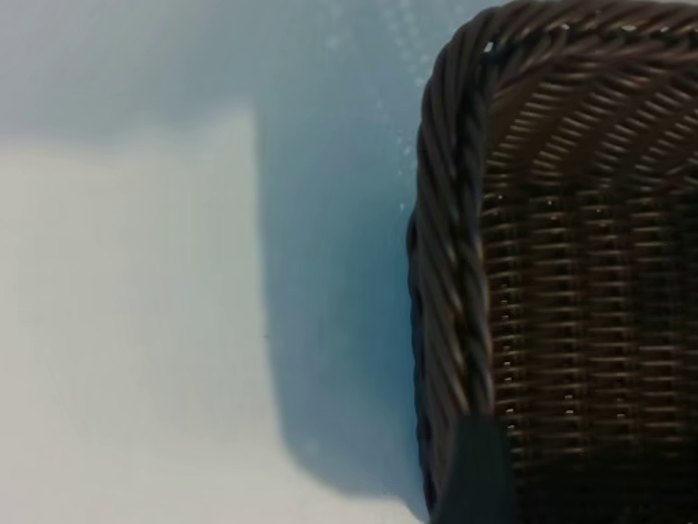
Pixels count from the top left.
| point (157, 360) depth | 210 mm |
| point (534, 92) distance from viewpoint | 180 mm |
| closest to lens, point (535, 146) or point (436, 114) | Point (436, 114) |
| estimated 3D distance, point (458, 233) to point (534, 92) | 50 mm |
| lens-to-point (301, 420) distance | 222 mm |
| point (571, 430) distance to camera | 231 mm |
